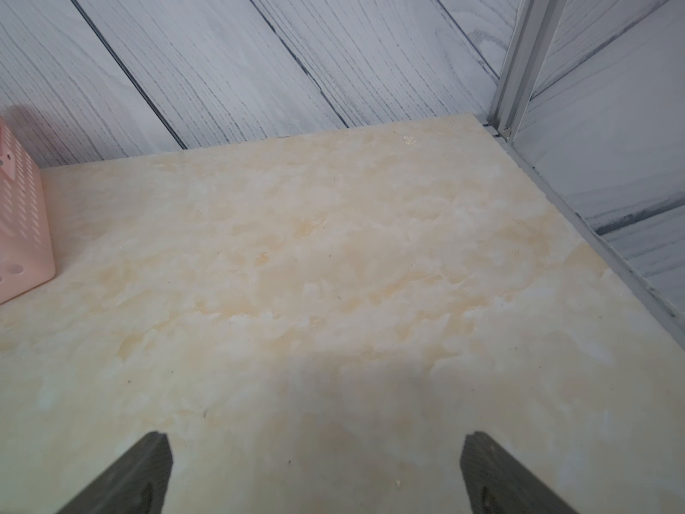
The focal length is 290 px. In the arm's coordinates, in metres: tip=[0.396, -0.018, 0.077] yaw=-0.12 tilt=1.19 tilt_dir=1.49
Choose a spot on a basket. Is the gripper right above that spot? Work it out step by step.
Basket: at (7, 223)
Going straight down, the gripper lands at: (337, 468)
Gap right in the picture ≈ -0.247 m
Gap up in the picture ≈ 0.140 m
Picture right, in the arm's axes = (cos(yaw), sin(yaw)) = (cos(-0.12), sin(-0.12)) = (0.993, -0.120)
Picture up, in the arm's axes = (-sin(yaw), cos(yaw)) = (0.120, 0.993)
Move = gap right × picture right + gap up × picture up = -0.247 × (0.993, -0.120) + 0.140 × (0.120, 0.993) = (-0.228, 0.169) m
Goal = tip + move = (0.396, -0.018) + (-0.228, 0.169) = (0.168, 0.151) m
Distance to move = √((-0.228)² + 0.169²) = 0.284 m
Lined up (within 0.02 m)? 0.284 ≥ 0.02, so no
